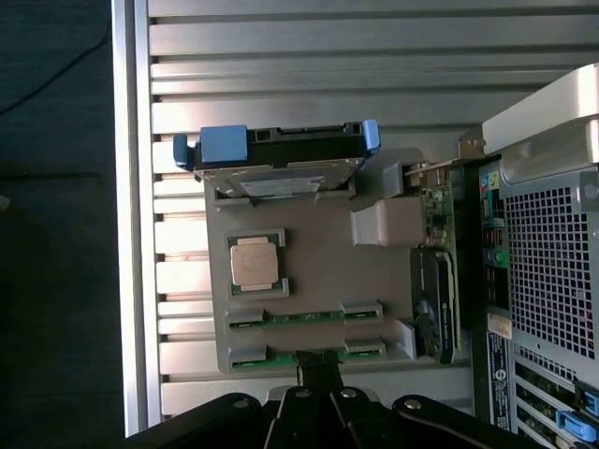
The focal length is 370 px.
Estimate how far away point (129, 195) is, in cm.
36.5
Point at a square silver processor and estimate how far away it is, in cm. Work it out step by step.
Position in the image: (255, 262)
Edge pixels: (252, 238), (256, 290)
Size in pixels = √((256 − 252)² + (290 − 238)²) = 52 px
Real size ≈ 4.9 cm
Depth = focal length × real size ÷ size in pixels = 370 × 4.9 ÷ 52 = 34.9 cm
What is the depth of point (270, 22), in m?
0.375
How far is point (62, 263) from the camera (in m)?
1.198
